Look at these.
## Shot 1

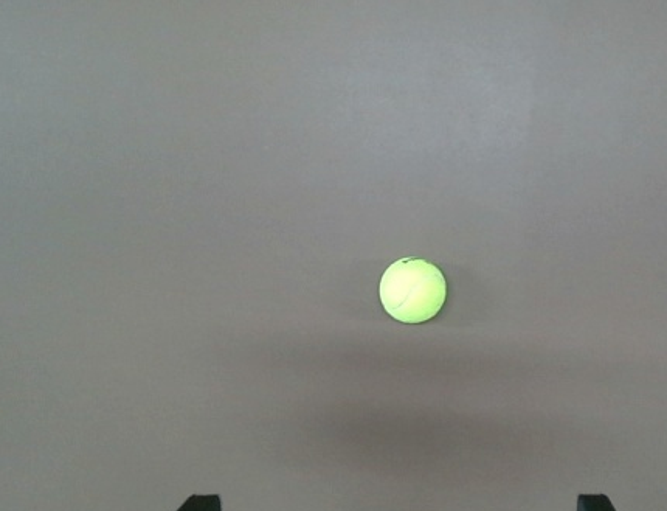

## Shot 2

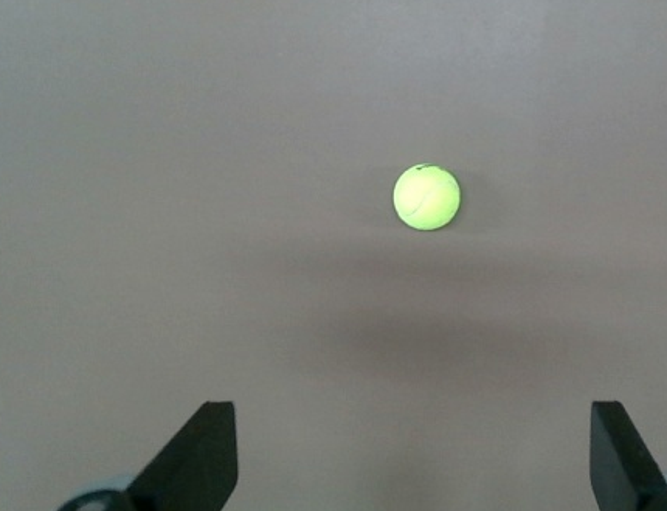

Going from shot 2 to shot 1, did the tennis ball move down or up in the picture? down
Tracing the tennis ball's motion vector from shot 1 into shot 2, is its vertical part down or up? up
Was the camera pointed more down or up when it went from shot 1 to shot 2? down
